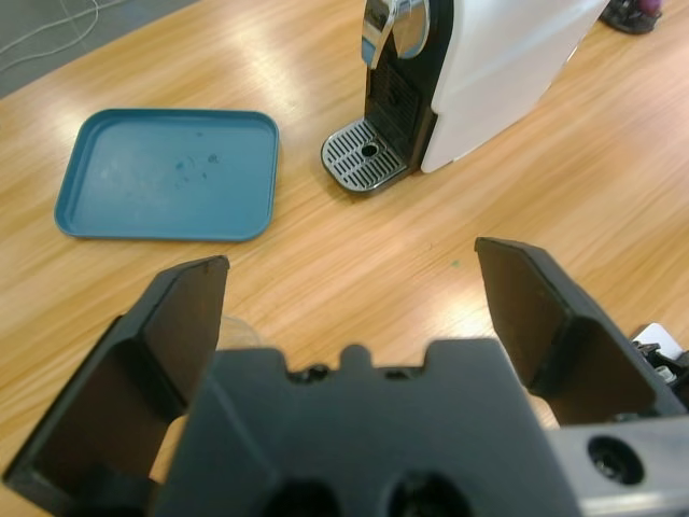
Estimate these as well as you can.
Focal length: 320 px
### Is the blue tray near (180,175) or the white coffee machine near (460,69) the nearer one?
white coffee machine

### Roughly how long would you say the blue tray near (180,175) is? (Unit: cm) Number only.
24.1

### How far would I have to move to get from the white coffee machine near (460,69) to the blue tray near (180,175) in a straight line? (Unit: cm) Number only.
31.5

